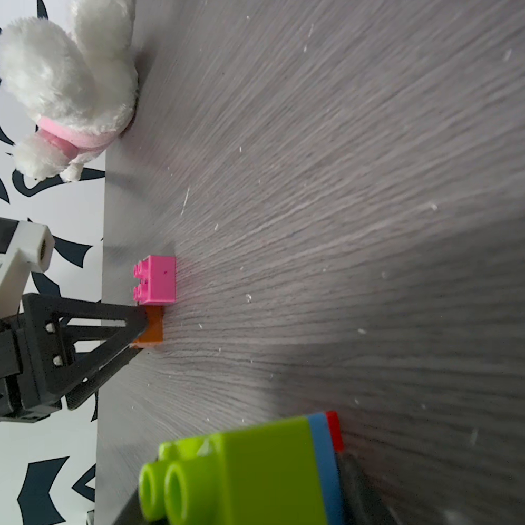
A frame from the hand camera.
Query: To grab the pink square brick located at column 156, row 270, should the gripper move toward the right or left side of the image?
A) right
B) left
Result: B
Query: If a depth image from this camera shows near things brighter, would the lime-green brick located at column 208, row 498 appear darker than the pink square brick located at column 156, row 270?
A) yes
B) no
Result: B
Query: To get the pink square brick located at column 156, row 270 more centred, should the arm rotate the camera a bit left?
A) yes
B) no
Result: A
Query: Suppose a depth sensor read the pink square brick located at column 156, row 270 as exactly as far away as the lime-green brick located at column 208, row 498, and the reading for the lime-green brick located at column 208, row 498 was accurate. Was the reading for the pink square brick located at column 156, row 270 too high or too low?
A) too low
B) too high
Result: A
